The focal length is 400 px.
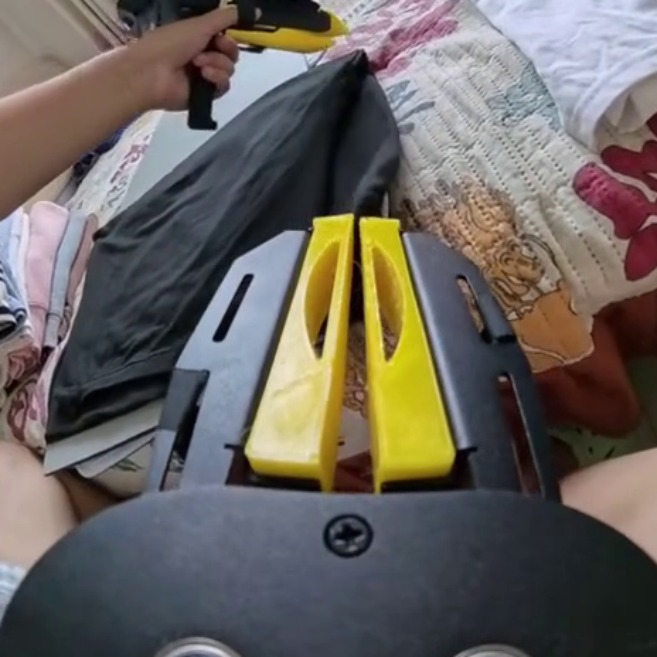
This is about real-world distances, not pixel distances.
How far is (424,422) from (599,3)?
0.871 feet

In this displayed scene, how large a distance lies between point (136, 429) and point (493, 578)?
302 mm

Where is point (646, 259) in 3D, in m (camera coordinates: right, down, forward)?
(0.159, -0.026, 0.160)

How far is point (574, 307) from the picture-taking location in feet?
0.596

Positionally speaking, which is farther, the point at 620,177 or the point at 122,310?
the point at 122,310

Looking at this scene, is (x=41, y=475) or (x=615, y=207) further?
(x=41, y=475)

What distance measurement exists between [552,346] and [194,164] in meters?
0.412

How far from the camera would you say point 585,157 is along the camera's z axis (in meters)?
0.169

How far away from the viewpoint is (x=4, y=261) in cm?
48.5

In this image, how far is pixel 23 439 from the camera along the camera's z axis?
48.3cm

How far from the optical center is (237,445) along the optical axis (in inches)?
2.68

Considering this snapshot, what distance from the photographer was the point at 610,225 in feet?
0.532

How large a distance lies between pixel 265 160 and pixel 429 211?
173 millimetres

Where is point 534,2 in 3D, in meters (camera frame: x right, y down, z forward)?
(0.149, -0.224, 0.195)

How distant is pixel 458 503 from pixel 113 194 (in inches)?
36.87

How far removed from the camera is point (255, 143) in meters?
0.357

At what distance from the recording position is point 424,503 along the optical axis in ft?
0.180

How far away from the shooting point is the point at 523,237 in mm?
185

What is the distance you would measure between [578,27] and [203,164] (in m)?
0.388

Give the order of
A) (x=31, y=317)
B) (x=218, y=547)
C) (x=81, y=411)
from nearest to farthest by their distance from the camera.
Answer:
(x=218, y=547), (x=81, y=411), (x=31, y=317)

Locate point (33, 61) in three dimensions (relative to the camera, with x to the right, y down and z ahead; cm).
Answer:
(-151.8, -120.0, 136.0)

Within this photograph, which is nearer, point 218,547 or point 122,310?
point 218,547

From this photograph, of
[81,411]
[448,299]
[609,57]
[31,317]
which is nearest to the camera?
[448,299]
